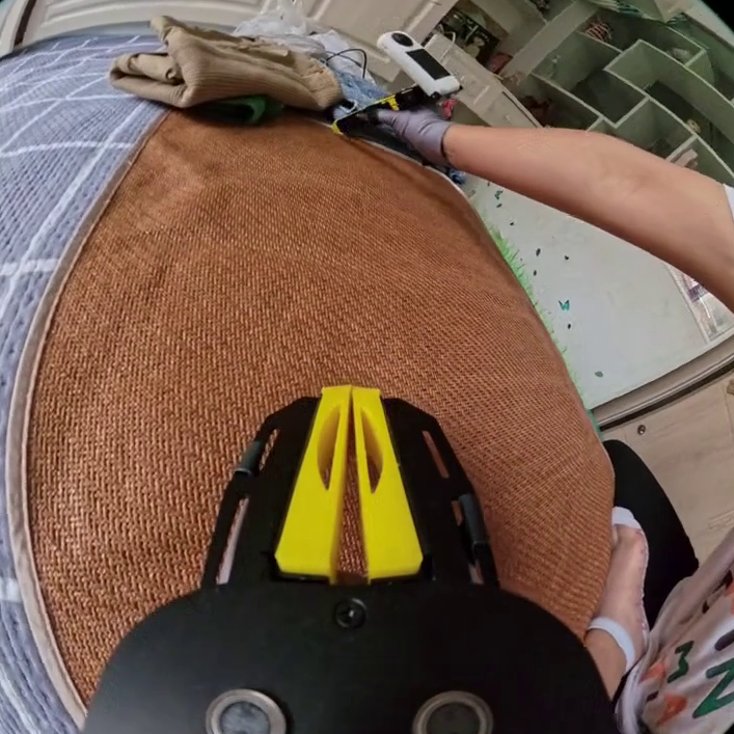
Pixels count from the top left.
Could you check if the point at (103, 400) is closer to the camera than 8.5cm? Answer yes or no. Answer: No.
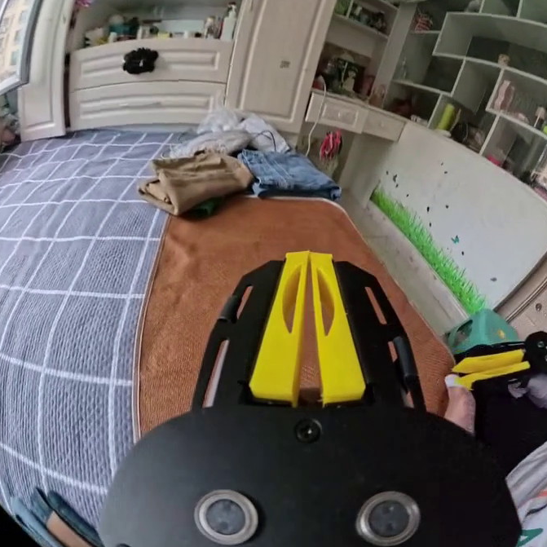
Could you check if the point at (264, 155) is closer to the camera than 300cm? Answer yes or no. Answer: Yes.
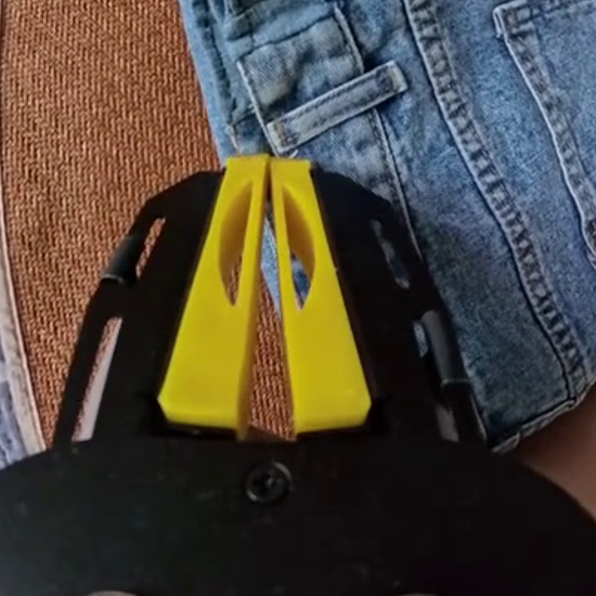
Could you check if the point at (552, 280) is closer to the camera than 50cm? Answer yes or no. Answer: Yes.
